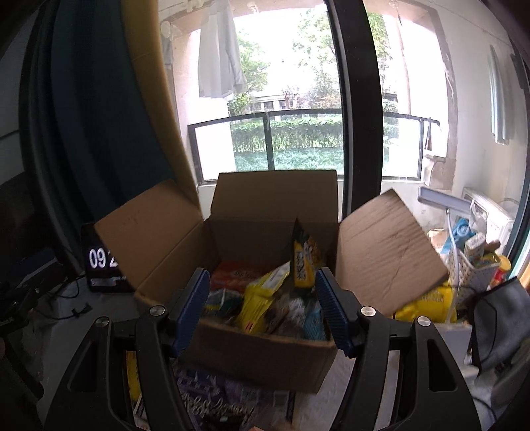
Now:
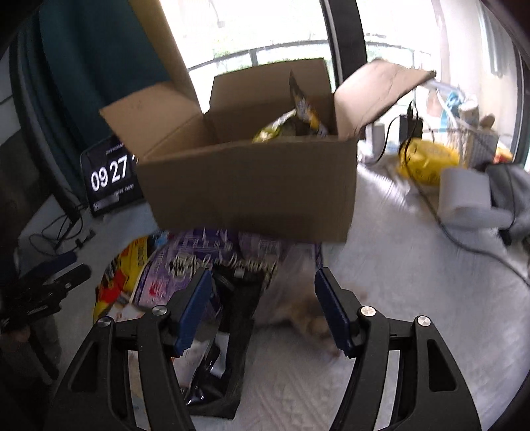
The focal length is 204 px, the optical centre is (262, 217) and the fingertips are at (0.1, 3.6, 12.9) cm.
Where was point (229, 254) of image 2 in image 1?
[216, 398]
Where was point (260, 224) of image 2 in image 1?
[245, 376]
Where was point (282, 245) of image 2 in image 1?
[261, 391]
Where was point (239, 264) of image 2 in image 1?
[224, 406]
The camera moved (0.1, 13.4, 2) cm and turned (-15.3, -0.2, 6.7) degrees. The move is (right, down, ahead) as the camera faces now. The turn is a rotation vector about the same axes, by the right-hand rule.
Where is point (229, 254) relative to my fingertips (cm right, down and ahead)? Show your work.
Same point in image 1: (216, 398)
Lens distortion: too large to triangulate
Depth by eye ~ 19.9 cm
Right of the camera = (x - centre x) * depth / focal length = (229 - 262) * 19.9 / 204 = -3.2 cm
Down from the camera = (y - centre y) * depth / focal length = (254 - 217) * 19.9 / 204 = 3.6 cm
Offset = (right, down, depth) - fingertips = (-3.2, 3.6, 19.9) - (0.1, 3.6, 12.9) = (-3.3, 0.0, 7.0) cm
Between the fingers? no
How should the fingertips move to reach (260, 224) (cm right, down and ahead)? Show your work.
Same point in image 1: (245, 376)
Lens distortion: too large to triangulate
Depth by eye ~ 22.5 cm
Right of the camera = (x - centre x) * depth / focal length = (260 - 262) * 22.5 / 204 = -0.2 cm
Down from the camera = (y - centre y) * depth / focal length = (224 - 217) * 22.5 / 204 = 0.8 cm
Offset = (right, down, depth) - fingertips = (-0.2, 0.8, 22.5) - (0.1, 3.6, 12.9) = (-0.3, -2.8, 9.6) cm
Between the fingers? no
